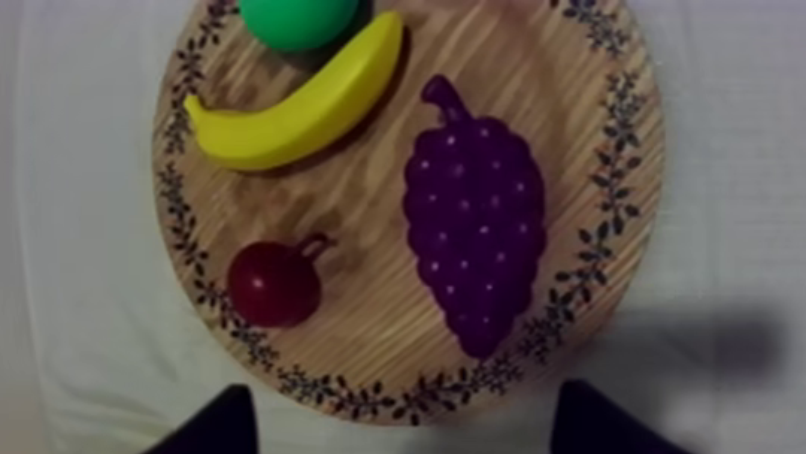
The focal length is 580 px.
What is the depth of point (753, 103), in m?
0.244
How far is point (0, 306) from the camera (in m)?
0.471
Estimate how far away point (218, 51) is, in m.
0.352
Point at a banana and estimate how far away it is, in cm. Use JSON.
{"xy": [257, 141], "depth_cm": 31.5}
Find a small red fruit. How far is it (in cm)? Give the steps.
Position in the image: (273, 283)
Edge pixels: (228, 291), (318, 278)
Apparent span = sqrt((318 - 228)^2 + (291 - 278)^2) = 91 px
Real span: about 5.5 cm
Distance from the camera = focal length * real span / apparent span = 580 * 5.5 / 91 = 35.1 cm
